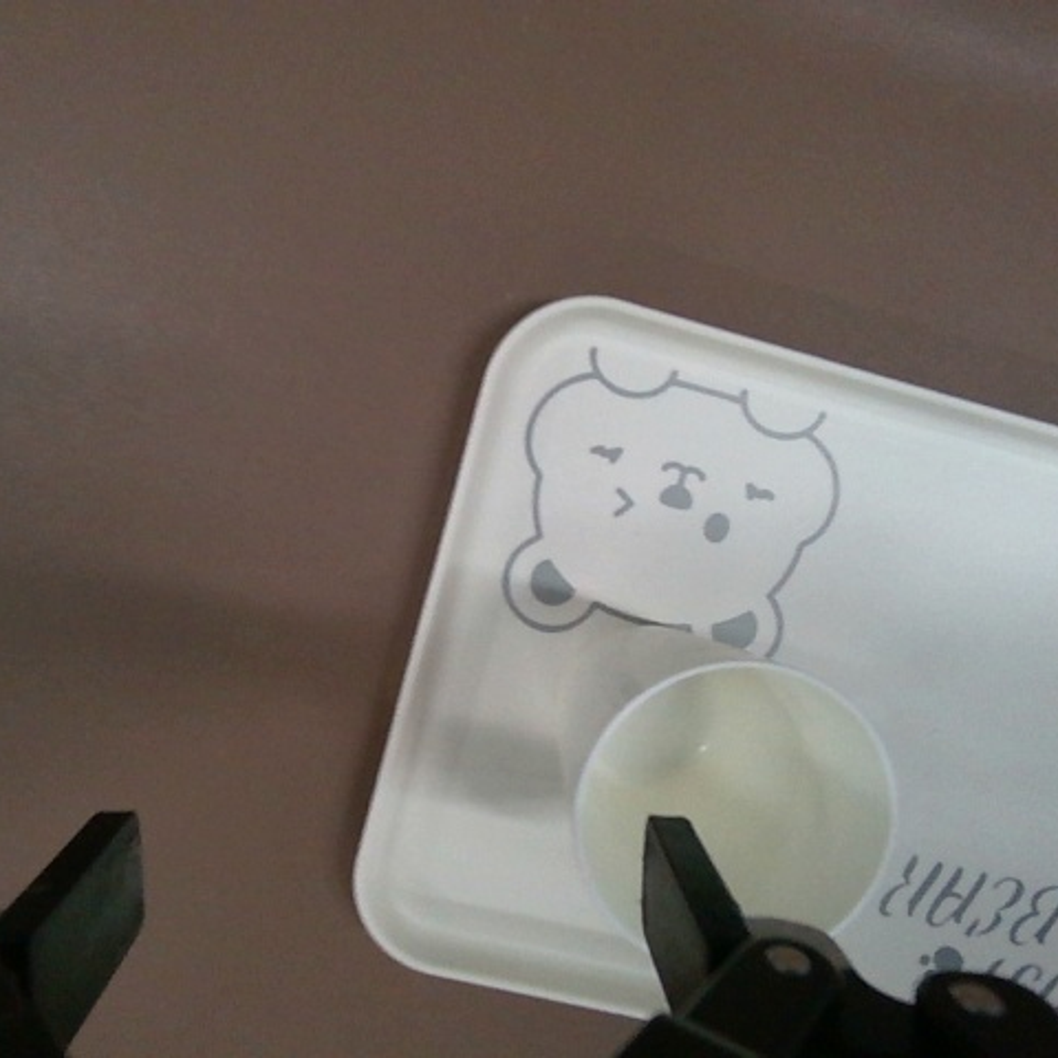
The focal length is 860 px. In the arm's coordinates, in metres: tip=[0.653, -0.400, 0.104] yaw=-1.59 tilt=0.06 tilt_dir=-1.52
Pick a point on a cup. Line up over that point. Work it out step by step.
Cup: at (719, 737)
Spot straight below the gripper: (395, 709)
Gap right in the image ≈ 0.104 m
Gap up in the image ≈ -0.013 m
Image right, in the arm's axes = (cos(yaw), sin(yaw)) = (cos(-1.59), sin(-1.59)) = (-0.019, -1.000)
Image up, in the arm's axes = (-sin(yaw), cos(yaw)) = (1.000, -0.019)
Move = gap right * image right + gap up * image up = 0.104 * (-0.019, -1.000) + (-0.013) * (1.000, -0.019) = (-0.015, -0.104) m
Goal = tip + move = (0.653, -0.400) + (-0.015, -0.104) = (0.638, -0.504) m
Length of the move = sqrt((-0.015)^2 + (-0.104)^2) = 0.105 m
Lined up before the move (within 0.02 m)? 0.105 >= 0.02, so no
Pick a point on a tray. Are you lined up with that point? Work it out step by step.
Tray: at (926, 549)
Spot straight below the gripper: (395, 709)
Gap right in the image ≈ 0.174 m
Gap up in the image ≈ 0.045 m
Image right, in the arm's axes = (cos(yaw), sin(yaw)) = (cos(-1.59), sin(-1.59)) = (-0.019, -1.000)
Image up, in the arm's axes = (-sin(yaw), cos(yaw)) = (1.000, -0.019)
Move = gap right * image right + gap up * image up = 0.174 * (-0.019, -1.000) + 0.045 * (1.000, -0.019) = (0.042, -0.175) m
Goal = tip + move = (0.653, -0.400) + (0.042, -0.175) = (0.695, -0.575) m
Length of the move = sqrt(0.042^2 + (-0.175)^2) = 0.180 m
Lined up (within 0.02 m)? 0.180 >= 0.02, so no
